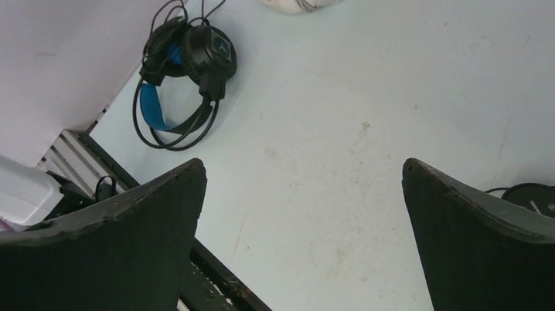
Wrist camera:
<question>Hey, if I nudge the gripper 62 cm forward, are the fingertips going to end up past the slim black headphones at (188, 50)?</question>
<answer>Yes</answer>
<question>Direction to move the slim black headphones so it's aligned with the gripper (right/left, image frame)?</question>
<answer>right</answer>
